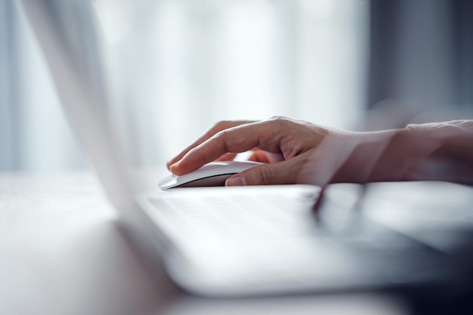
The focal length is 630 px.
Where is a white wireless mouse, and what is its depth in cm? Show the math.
Location: (207, 174)
Opposite edges: (159, 186), (262, 163)
Apparent span = sqrt((262 - 159)^2 + (186 - 163)^2) = 106 px
True span ≈ 8.6 cm
Distance = focal length * true span / apparent span = 630 * 8.6 / 106 = 51.1 cm
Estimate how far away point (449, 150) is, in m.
0.500
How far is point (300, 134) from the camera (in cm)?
56.0
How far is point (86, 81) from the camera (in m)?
0.486
